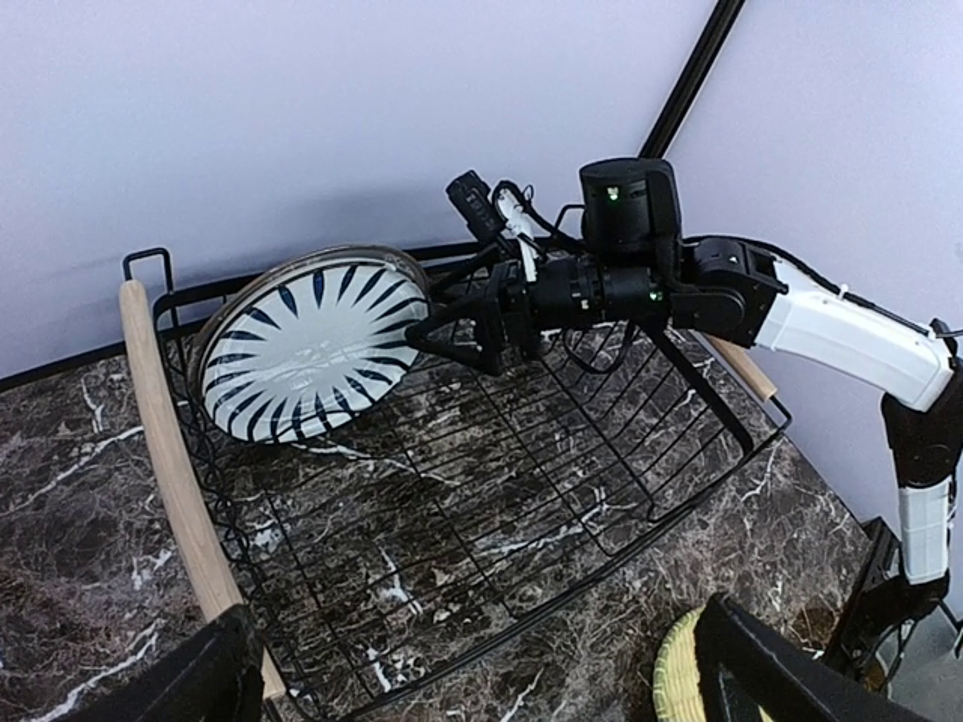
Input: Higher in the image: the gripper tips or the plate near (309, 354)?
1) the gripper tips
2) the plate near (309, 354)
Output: 2
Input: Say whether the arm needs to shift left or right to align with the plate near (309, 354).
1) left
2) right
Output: 1
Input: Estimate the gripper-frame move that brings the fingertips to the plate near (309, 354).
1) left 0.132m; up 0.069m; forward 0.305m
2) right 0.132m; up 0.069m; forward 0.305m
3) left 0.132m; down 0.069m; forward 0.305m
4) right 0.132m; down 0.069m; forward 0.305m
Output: 3
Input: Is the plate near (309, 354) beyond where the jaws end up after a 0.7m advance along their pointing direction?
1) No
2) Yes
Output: 1
